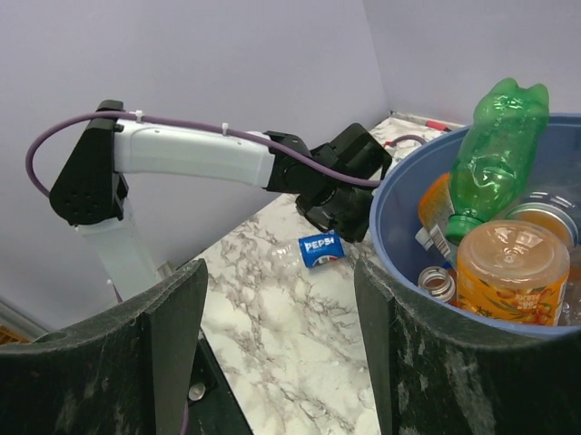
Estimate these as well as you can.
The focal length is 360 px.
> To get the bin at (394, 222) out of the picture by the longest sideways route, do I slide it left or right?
left
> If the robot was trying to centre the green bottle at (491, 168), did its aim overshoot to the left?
yes
